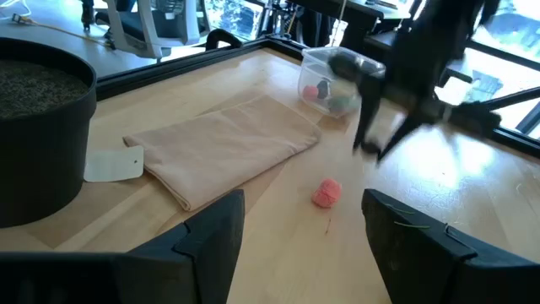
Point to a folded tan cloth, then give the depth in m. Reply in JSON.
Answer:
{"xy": [229, 143], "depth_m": 0.323}

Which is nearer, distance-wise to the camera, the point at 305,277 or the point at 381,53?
the point at 305,277

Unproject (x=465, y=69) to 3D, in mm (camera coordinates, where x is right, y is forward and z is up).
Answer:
(602, 843, 264)

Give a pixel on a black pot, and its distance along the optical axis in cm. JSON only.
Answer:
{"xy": [38, 127], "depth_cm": 15.4}

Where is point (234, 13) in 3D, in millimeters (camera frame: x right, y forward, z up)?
(-436, 3076, 1589)

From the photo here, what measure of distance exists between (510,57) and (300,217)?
345.7 cm

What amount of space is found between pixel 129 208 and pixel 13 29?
321.6 centimetres

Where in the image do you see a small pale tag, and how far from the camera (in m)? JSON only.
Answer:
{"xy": [114, 165], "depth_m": 0.248}

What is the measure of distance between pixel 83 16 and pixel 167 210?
3.403m

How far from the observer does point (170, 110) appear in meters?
0.369

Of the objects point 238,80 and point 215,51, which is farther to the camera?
point 215,51

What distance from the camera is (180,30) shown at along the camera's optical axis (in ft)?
5.169

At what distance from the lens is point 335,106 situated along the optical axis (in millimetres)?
467

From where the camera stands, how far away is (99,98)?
13.32 inches

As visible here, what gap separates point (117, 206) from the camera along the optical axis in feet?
0.730

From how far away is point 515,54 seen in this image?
262.7cm

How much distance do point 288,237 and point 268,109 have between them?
22.0cm

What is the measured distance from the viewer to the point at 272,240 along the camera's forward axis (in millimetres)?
241

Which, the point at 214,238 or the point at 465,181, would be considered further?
the point at 465,181

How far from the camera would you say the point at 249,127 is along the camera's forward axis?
367 millimetres
